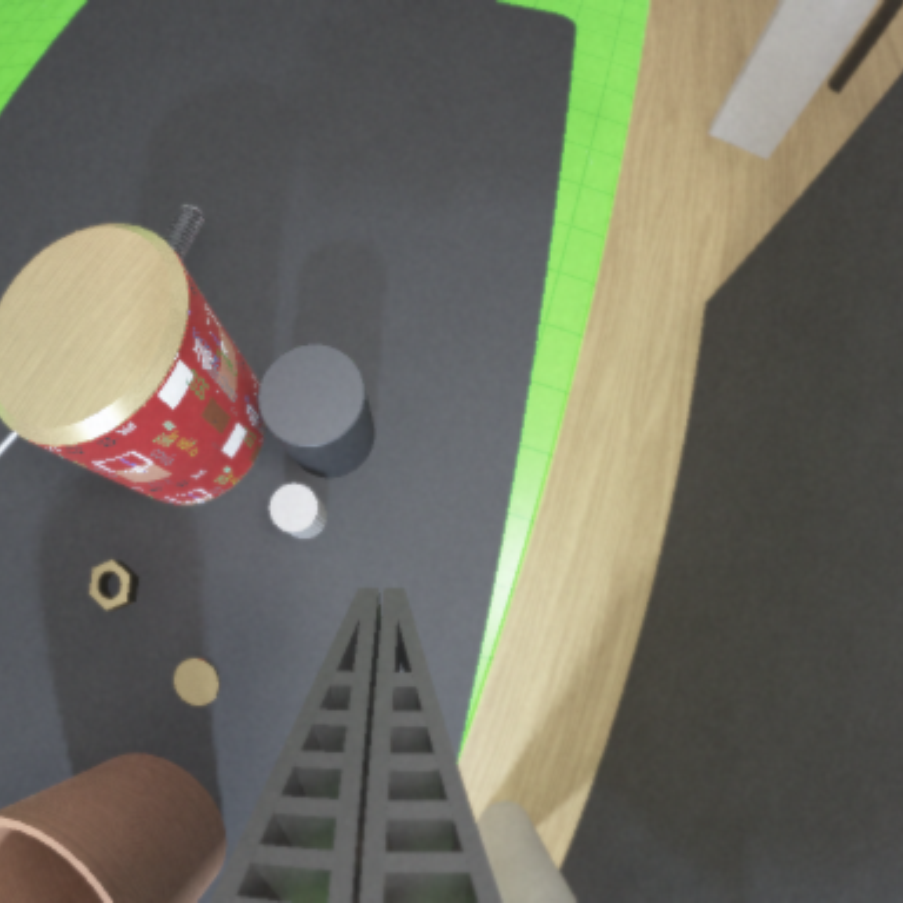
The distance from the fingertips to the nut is 7.2 inches.
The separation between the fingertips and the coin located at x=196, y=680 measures 6.3 inches.
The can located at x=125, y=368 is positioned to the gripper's left.
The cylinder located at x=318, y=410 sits 8.1 inches from the camera.
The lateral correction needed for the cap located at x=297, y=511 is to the left.
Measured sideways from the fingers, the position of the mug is 3.7 inches to the left.
